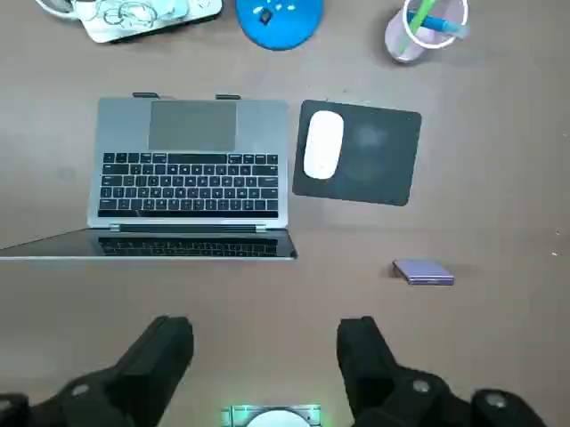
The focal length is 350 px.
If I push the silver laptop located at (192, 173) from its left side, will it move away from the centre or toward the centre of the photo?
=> toward the centre
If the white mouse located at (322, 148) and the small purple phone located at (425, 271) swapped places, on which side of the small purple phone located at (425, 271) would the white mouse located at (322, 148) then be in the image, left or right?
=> right
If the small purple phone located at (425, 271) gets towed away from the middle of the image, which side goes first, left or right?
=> right
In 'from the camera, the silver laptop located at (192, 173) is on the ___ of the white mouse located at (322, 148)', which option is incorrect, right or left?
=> right
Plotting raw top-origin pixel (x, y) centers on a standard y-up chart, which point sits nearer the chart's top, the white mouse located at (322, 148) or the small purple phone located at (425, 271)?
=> the small purple phone
